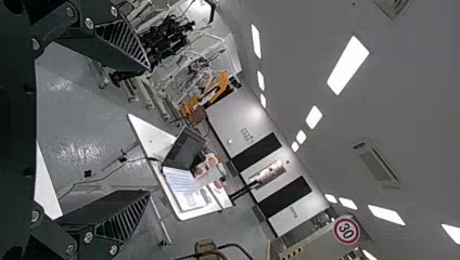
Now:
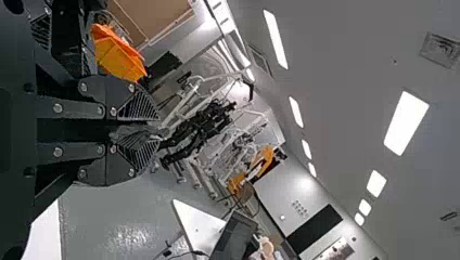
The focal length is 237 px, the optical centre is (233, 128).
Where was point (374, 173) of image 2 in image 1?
[314, 108]
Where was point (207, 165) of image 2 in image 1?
[161, 86]
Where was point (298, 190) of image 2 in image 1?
[248, 118]
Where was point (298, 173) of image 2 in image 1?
[250, 103]
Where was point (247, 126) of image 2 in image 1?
[205, 50]
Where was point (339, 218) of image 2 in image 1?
[278, 144]
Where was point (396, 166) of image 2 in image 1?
[333, 104]
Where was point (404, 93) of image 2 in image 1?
[352, 38]
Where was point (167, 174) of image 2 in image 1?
[118, 91]
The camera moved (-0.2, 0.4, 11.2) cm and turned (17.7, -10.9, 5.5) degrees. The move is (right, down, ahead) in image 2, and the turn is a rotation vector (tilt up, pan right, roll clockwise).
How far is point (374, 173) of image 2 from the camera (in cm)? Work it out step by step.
Match in image 1: (314, 108)
Lens distortion: small
With the camera's turn undone = (314, 108) rotated by (-17.7, 10.9, -5.5) degrees = (372, 173)
Shift in x = 372 - 374 = -2 px, too small to triangulate
Estimated depth ≈ 436.9 cm
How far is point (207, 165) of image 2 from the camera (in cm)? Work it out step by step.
Match in image 1: (161, 86)
Lens distortion: small
With the camera's turn undone = (161, 86) rotated by (-17.7, 10.9, -5.5) degrees = (208, 165)
Shift in x = 208 - 207 = 1 px, too small to triangulate
Estimated depth ≈ 531.1 cm
